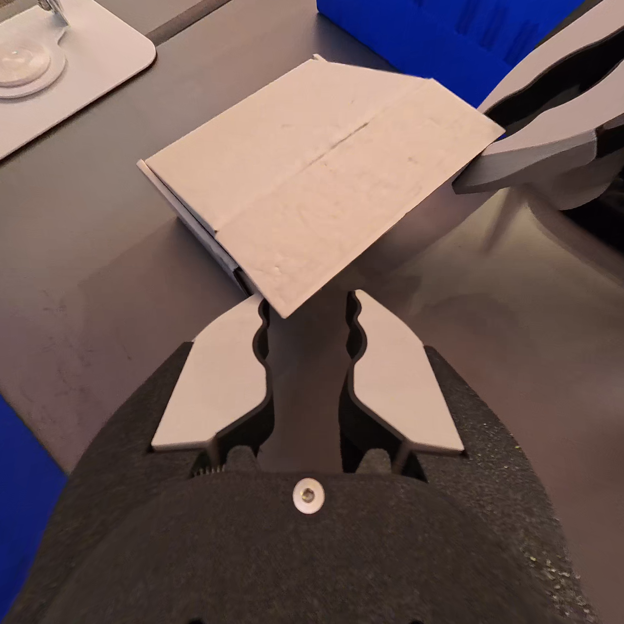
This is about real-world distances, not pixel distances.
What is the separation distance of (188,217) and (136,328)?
0.10 metres

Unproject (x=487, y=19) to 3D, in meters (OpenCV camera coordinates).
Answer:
(0.127, -0.212, 0.190)

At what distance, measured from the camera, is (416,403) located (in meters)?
0.07

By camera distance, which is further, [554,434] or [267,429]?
[554,434]

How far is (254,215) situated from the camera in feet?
0.41

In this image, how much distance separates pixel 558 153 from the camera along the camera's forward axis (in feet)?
0.37

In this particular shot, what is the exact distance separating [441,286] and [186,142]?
20.1 centimetres

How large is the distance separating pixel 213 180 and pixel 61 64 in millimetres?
286

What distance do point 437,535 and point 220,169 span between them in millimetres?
168

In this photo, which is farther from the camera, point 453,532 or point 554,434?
point 554,434

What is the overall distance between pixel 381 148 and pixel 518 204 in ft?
0.55

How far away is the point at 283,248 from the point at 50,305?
0.20 m

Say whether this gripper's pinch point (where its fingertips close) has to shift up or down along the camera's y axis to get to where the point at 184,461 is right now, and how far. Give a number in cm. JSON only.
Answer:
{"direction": "down", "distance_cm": 4.1}

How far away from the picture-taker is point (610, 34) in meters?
0.11

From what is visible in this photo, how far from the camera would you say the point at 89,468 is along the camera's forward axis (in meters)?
0.06

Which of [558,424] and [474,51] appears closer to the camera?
[558,424]

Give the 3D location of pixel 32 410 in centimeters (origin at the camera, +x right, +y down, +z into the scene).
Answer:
(-18.7, 6.6, 17.5)

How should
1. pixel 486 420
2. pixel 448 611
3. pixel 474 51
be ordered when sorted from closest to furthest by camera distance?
1. pixel 448 611
2. pixel 486 420
3. pixel 474 51

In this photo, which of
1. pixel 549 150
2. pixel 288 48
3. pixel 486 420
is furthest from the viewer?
pixel 288 48

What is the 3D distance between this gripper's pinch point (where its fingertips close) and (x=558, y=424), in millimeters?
188

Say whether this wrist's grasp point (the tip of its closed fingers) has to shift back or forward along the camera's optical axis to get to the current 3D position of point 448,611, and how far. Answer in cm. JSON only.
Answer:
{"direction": "back", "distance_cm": 10.7}

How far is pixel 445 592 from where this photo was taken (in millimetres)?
39

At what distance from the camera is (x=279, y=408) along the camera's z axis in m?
0.18

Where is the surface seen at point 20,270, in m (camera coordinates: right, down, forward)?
(-0.226, -0.032, 0.204)

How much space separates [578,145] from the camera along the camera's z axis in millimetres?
108

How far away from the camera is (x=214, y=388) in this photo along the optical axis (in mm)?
75

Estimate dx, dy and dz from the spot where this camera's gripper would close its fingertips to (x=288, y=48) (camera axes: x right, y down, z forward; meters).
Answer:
(-0.024, -0.271, 0.134)
